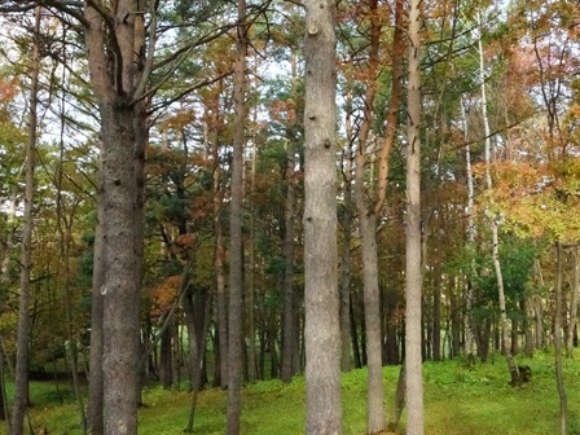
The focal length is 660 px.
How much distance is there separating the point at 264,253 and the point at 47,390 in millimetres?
13214

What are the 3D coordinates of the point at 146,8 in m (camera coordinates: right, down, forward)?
(-2.55, -3.80, 12.14)

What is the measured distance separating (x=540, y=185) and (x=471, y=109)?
1734 centimetres

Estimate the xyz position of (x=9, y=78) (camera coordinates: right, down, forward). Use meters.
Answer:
(-8.29, -4.18, 20.45)

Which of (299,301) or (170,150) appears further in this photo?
(299,301)

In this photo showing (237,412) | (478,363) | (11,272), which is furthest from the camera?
(11,272)

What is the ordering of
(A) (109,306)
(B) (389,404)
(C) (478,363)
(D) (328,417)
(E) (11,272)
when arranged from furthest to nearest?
(E) (11,272), (C) (478,363), (B) (389,404), (A) (109,306), (D) (328,417)

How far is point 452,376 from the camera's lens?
19683 millimetres

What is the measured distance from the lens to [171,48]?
13914mm

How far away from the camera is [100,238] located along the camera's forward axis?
16.2 meters

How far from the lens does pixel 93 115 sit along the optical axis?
786 inches

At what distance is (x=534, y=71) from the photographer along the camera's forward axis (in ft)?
35.9

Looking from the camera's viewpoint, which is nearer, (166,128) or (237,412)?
(237,412)

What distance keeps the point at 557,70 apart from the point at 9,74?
50.6 feet

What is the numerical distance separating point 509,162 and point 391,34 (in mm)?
4877

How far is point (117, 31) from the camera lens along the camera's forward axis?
9.44 m

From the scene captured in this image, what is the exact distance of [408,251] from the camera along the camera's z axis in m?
11.3

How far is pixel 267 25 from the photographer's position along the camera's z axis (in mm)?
9425

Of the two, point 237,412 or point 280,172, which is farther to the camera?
point 280,172

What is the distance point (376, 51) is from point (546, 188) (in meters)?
5.67

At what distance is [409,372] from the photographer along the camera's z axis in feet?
35.6

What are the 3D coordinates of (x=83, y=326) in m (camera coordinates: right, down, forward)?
(-8.64, 4.62, 29.02)

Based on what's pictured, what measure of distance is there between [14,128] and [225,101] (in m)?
6.98
